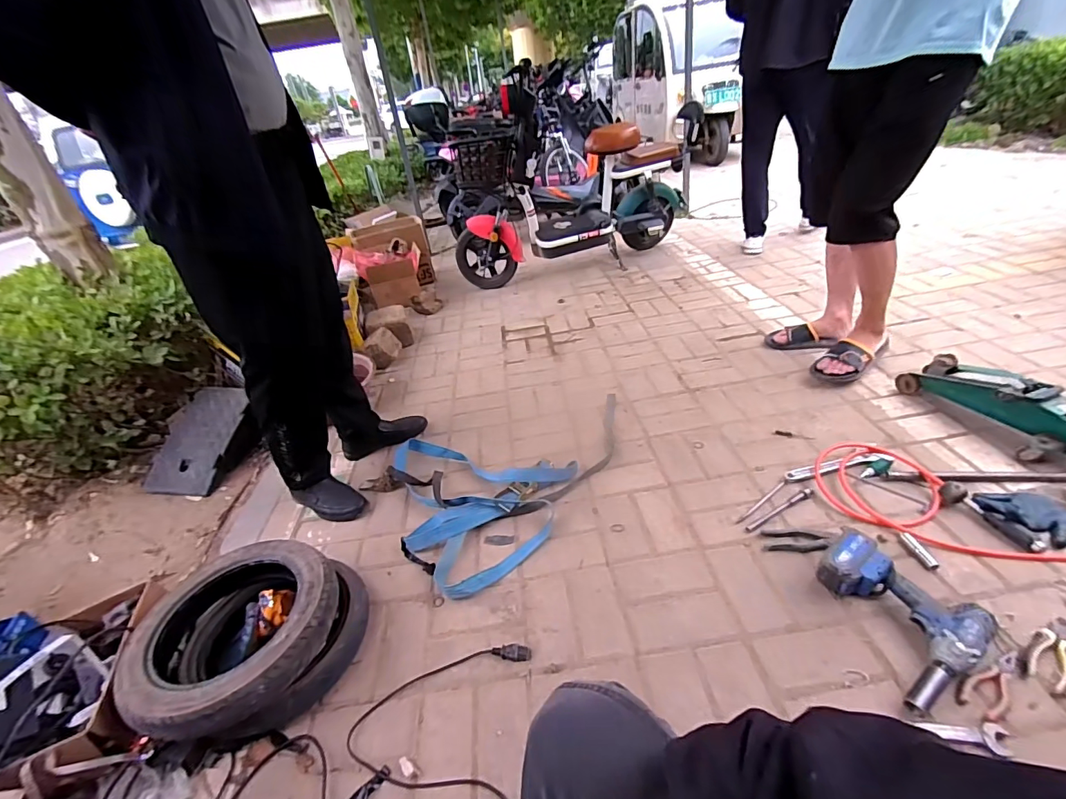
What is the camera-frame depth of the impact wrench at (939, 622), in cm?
80.5
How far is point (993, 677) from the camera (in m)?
0.731
